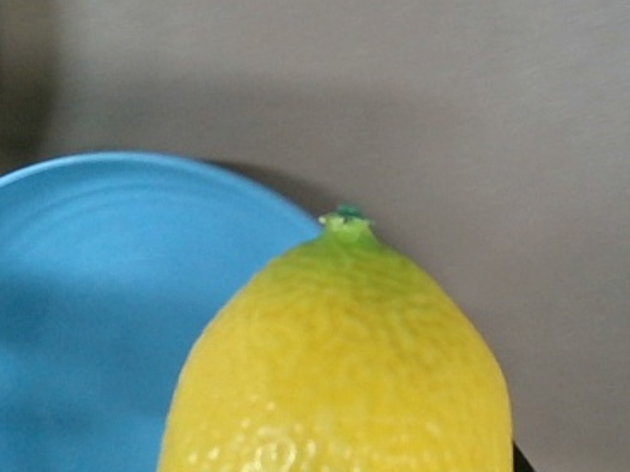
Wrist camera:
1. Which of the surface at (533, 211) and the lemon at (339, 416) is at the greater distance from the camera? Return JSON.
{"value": "surface at (533, 211)"}
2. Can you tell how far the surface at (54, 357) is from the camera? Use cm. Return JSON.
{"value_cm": 27}
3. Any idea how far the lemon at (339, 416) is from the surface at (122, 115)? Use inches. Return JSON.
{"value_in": 7}
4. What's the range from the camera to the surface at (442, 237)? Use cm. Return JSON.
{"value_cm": 24}
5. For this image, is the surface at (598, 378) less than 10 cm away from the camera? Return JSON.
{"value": false}
